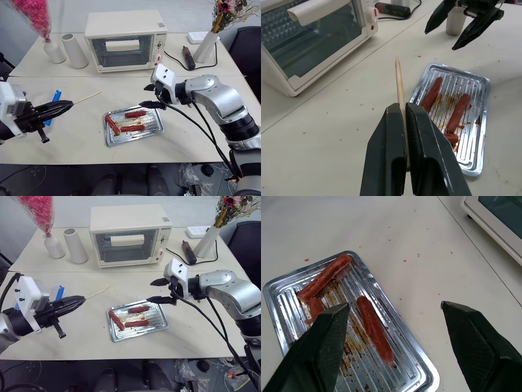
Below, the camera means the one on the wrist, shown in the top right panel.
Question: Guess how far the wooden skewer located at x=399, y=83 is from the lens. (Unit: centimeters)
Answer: 12.8 centimeters

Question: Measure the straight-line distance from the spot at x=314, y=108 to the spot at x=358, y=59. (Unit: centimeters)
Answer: 18.2 centimeters

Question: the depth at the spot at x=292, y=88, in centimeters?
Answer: 33.1 centimeters

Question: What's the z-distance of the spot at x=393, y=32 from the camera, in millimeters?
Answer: 533 millimeters

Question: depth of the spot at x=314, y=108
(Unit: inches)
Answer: 13.5 inches

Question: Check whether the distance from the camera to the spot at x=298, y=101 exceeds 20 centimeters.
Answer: yes

